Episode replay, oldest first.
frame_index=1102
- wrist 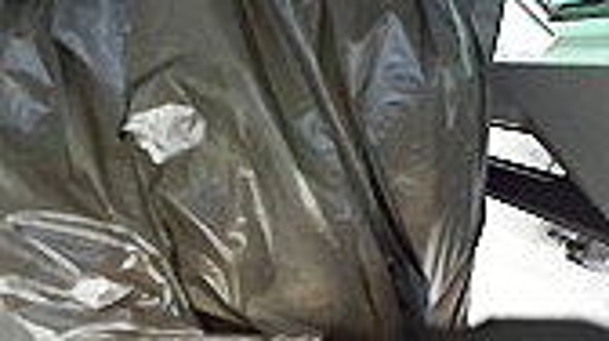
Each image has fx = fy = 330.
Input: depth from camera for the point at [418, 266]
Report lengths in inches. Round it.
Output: The depth is 6 inches.
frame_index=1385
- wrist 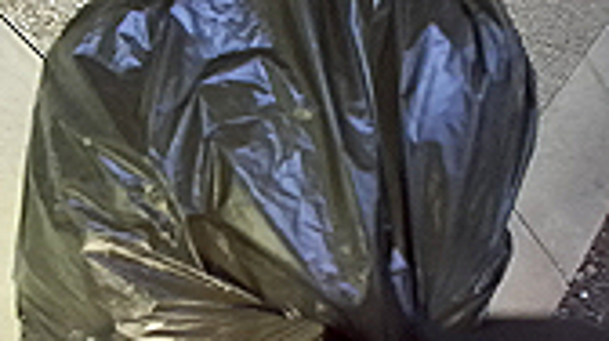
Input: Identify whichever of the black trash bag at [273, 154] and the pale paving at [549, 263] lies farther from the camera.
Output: It would be the pale paving.
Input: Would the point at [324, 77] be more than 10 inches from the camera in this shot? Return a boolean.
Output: false
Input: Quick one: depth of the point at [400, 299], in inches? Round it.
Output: It's roughly 5 inches from the lens.
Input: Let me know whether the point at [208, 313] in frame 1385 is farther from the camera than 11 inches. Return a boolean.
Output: false
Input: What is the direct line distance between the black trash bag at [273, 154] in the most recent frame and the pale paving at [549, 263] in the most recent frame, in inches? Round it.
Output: approx 58 inches
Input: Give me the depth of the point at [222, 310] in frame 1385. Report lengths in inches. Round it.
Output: About 5 inches.
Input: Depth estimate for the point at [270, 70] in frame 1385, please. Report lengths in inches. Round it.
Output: 6 inches from the camera.
